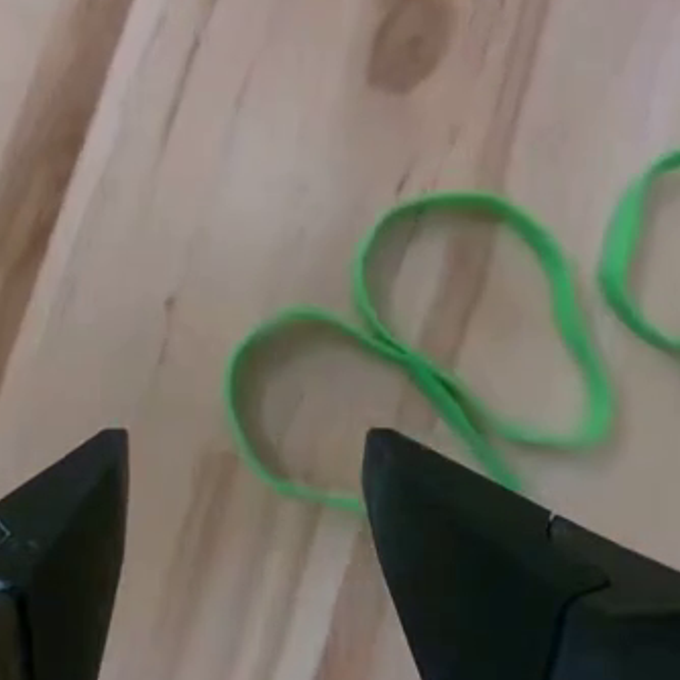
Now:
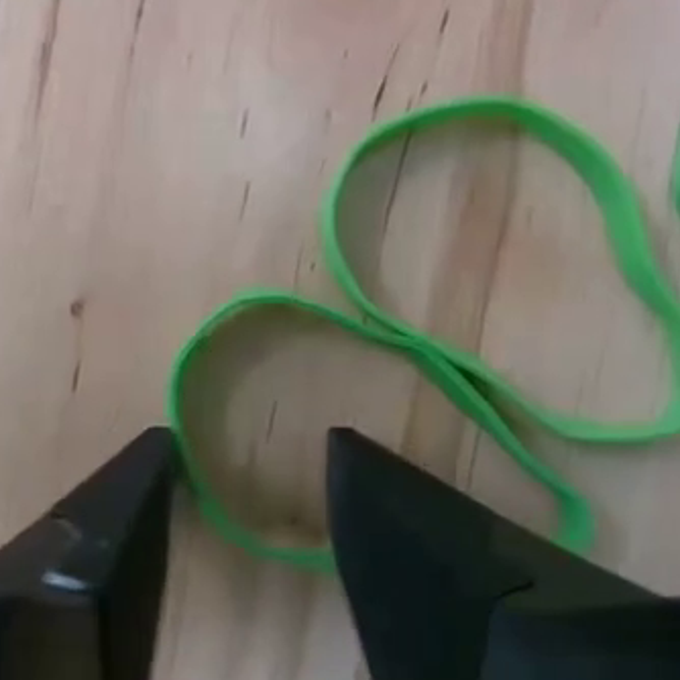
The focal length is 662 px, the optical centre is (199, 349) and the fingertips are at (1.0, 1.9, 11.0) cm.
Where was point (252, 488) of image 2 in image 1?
[280, 451]
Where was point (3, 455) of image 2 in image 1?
[101, 402]
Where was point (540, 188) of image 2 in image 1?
[507, 262]
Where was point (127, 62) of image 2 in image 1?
[228, 134]
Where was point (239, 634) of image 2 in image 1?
[261, 544]
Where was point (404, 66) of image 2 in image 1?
[422, 162]
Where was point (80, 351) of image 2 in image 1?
[168, 335]
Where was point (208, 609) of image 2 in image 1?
[240, 527]
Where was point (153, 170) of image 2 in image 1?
[237, 211]
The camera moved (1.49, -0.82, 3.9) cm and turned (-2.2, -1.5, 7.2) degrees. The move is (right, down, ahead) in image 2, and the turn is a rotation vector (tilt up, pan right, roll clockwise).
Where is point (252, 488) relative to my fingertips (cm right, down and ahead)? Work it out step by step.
Same point in image 1: (280, 451)
Lens distortion: small
Without the rotation = (280, 451) rotated by (2.2, 1.5, -7.2) degrees = (308, 414)
Shift in y = 414 - 488 = -74 px
Pixels from centre = 414 - 349 = 65 px
Depth = (focal length * move down - pixels from centre * move ahead) / shift = (662 * (-0.82) - 65 * 3.9) / (-74) = (-542.84 - 253.5) / (-74) = -796.34 / (-74) = 10.8 cm
Right of the camera = (x - centre x) * depth / focal length = (252 - 199) * 10.8 / 662 = 0.9 cm
Down from the camera = (y - centre y) * depth / focal length = (488 - 349) * 10.8 / 662 = 2.3 cm
Offset = (right, down, depth) - fingertips = (0.9, 2.3, 10.8) - (1.0, 1.9, 11.0) = (-0.1, 0.4, -0.2) cm
Between the fingers? yes
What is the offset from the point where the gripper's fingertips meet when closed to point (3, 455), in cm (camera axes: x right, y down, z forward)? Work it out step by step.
Same point in image 1: (101, 402)
Lens distortion: small
Without the rotation = (101, 402) rotated by (2.2, 1.5, -7.2) degrees = (125, 387)
Shift in x = 125 - 3 = 122 px
Pixels from centre = 125 - 199 = -74 px
Depth = (focal length * move right - pixels from centre * move ahead) / shift = (662 * 1.49 - (-74) * 3.9) / 122 = (986.38 - (-288.6)) / 122 = 1274.98 / 122 = 10.5 cm
Right of the camera = (x - centre x) * depth / focal length = (3 - 199) * 10.5 / 662 = -3.1 cm
Down from the camera = (y - centre y) * depth / focal length = (455 - 349) * 10.5 / 662 = 1.7 cm
Offset = (right, down, depth) - fingertips = (-3.1, 1.7, 10.5) - (1.0, 1.9, 11.0) = (-4.1, -0.2, -0.5) cm
Between the fingers? maybe
